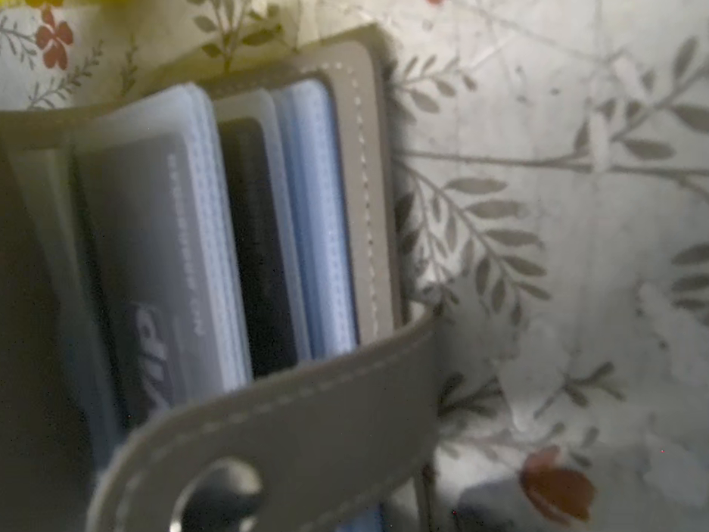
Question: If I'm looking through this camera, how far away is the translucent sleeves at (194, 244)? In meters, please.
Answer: about 0.094 meters

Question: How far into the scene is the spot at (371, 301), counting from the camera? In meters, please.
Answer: about 0.089 meters

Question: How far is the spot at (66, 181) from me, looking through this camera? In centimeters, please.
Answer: about 11.3 centimeters

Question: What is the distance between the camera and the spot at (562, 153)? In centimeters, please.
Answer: about 7.1 centimeters

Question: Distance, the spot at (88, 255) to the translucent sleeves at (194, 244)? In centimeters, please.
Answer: about 3.7 centimeters

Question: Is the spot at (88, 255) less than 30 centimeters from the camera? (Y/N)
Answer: Y

